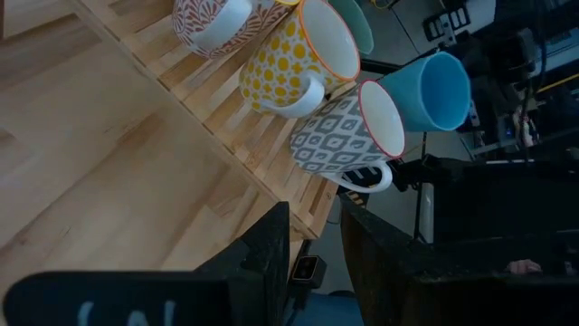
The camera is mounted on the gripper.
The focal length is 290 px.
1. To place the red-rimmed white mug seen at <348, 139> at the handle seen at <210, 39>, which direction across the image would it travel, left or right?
left
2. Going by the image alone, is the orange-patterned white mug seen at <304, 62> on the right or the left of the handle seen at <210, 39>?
right
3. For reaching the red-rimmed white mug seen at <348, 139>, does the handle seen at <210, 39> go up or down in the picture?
down
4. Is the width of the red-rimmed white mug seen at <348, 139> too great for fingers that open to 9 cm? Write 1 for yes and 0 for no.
1
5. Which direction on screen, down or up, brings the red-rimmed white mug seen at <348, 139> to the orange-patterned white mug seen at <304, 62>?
up
